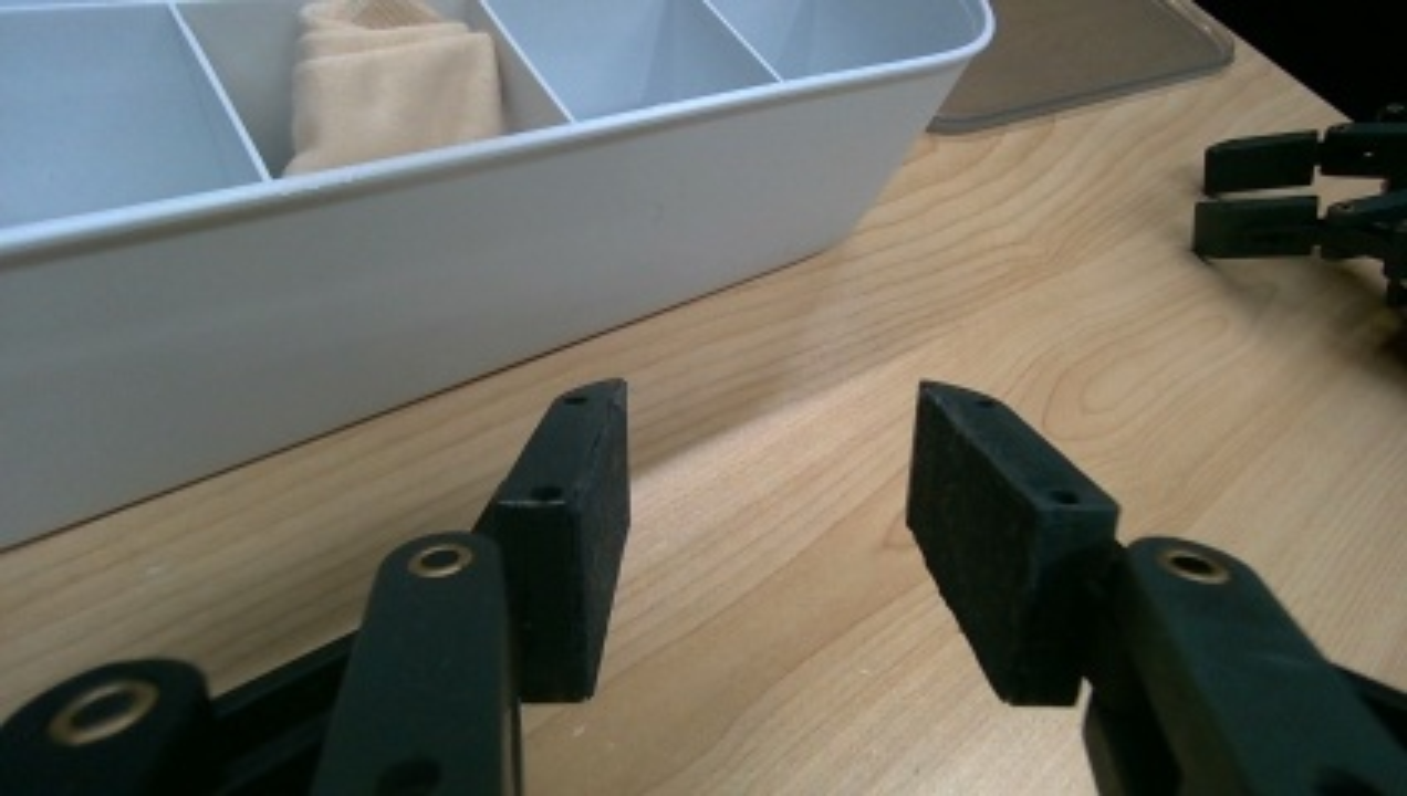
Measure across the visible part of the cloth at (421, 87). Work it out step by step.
Real span ≈ 4.3 cm
Endpoints: (293, 87), (499, 87)
Span in the image = 499 - 293 = 206 px
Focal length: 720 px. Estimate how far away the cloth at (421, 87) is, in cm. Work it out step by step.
Distance from the camera = focal length × real span / span in the image = 720 × 4.3 / 206 = 15.0 cm
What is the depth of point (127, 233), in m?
0.090
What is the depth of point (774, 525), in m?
0.180
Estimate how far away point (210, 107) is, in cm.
14.5
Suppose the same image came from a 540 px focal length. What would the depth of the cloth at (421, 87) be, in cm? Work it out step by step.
Distance from the camera = focal length × real span / span in the image = 540 × 4.3 / 206 = 11.3 cm
